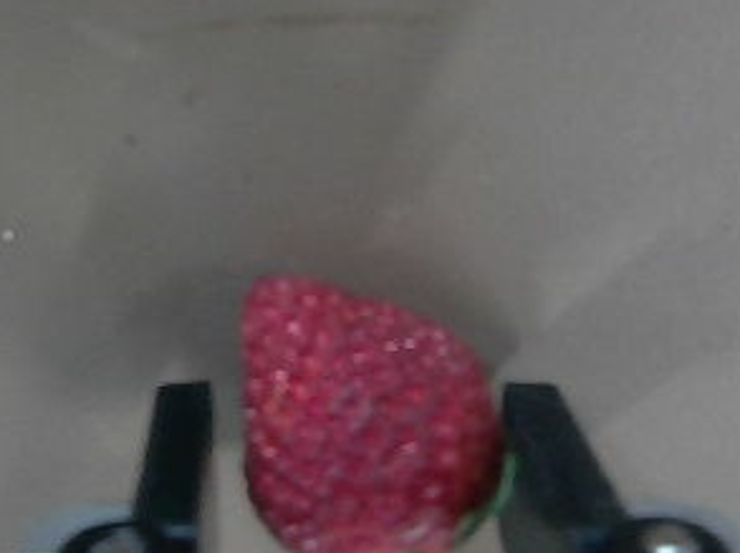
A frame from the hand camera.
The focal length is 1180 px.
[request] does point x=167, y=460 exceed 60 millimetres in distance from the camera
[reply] Yes
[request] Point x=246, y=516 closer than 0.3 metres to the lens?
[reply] Yes
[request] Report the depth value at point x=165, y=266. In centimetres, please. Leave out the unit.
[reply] 14.1
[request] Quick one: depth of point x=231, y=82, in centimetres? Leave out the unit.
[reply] 12.4
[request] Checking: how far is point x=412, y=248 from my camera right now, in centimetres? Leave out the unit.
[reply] 14.1
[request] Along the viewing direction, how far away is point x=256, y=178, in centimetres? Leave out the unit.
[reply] 13.3
